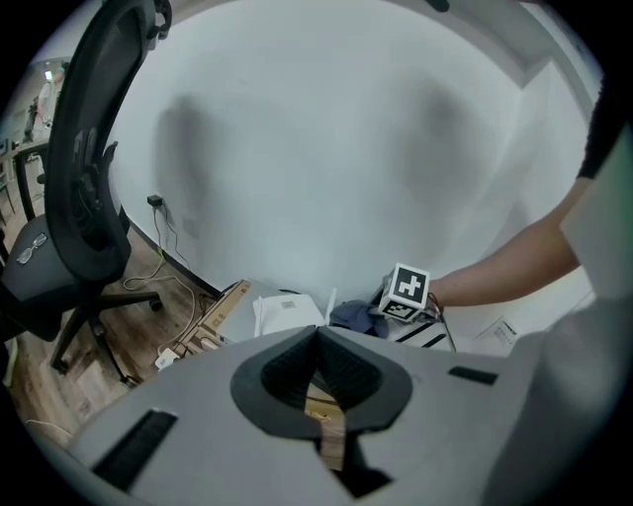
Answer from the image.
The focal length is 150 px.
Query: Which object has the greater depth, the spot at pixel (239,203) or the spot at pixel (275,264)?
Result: spot at pixel (275,264)
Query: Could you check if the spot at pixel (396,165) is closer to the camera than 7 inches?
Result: No.
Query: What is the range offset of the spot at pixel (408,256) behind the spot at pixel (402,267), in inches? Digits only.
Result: 5.7
